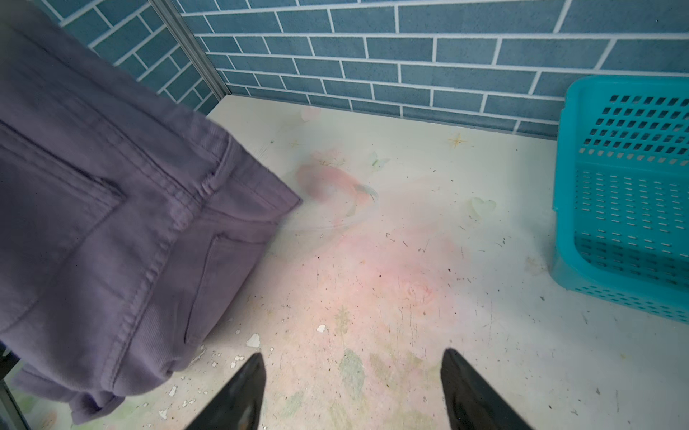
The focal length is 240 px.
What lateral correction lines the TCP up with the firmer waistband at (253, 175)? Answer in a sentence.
The off-center distance of the firmer waistband at (253, 175) from the gripper centerline is 12 cm left.

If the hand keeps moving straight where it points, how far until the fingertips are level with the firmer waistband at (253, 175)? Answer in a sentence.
Ignoring sideways offset, the firmer waistband at (253, 175) is ahead of the fingertips along the approach axis by 24 cm.

